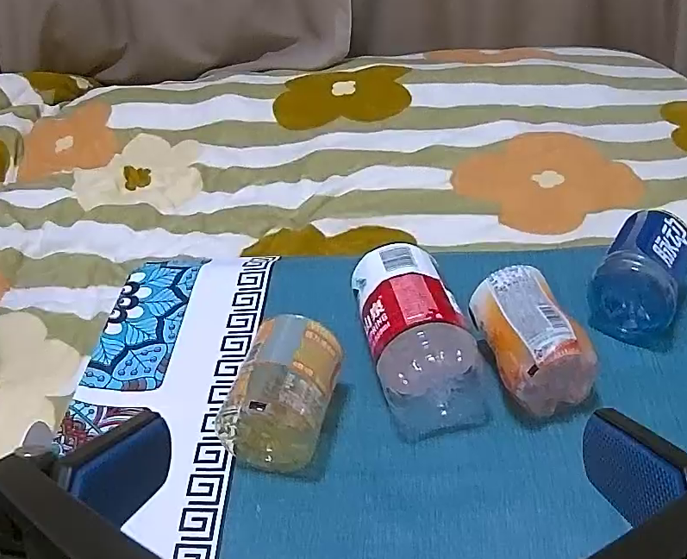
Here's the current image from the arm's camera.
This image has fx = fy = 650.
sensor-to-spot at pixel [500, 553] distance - 31.3 cm
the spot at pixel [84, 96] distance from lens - 135.2 cm
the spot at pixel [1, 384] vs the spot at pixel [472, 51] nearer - the spot at pixel [1, 384]
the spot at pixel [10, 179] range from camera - 114.1 cm
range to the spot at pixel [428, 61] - 131.5 cm
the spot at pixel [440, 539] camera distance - 32.5 cm
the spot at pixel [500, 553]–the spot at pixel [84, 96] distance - 136.1 cm
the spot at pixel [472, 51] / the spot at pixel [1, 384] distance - 115.4 cm
